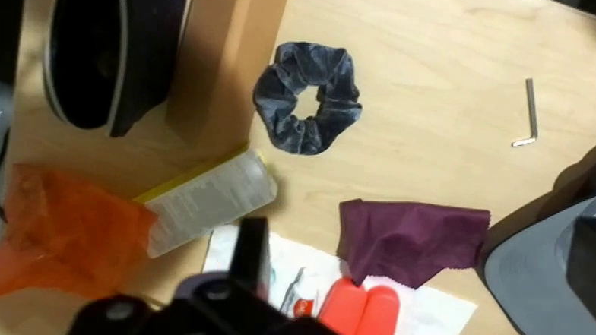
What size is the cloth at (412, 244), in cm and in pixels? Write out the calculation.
Physical span ~ 13.4 cm
Opposite edges: (341, 239), (479, 250)
Span in pixels = sqrt((479 - 341)**2 + (250 - 239)**2) = 138 px
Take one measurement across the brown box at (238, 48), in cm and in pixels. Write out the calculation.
Physical span ~ 7.1 cm
Opposite edges: (183, 34), (270, 57)
Span in pixels = sqrt((270 - 183)**2 + (57 - 34)**2) = 90 px
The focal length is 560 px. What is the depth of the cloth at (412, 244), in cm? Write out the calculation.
Depth = focal length * physical span / span in pixels = 560 * 13.4 / 138 = 54.4 cm
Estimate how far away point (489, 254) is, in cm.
51.6
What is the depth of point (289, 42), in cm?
46.0
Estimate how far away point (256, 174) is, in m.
0.479
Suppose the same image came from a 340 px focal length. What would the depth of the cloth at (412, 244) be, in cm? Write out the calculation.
Depth = focal length * physical span / span in pixels = 340 * 13.4 / 138 = 33.0 cm
